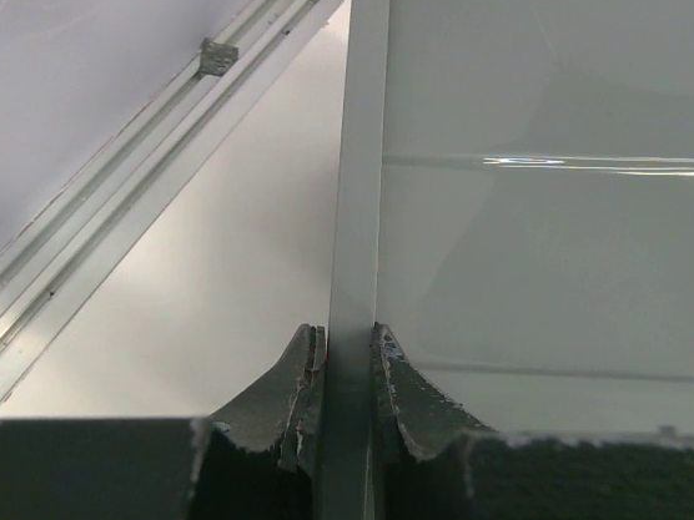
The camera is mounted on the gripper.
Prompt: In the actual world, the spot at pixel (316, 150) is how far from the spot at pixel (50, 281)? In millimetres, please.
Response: 243 mm

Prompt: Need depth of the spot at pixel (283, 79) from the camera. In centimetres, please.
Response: 46.0 cm

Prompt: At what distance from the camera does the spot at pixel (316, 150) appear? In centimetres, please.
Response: 45.0 cm

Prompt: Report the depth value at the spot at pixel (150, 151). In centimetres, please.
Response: 42.6 cm

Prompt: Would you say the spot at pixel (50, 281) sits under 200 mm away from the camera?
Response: no

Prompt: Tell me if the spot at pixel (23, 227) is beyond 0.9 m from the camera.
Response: no

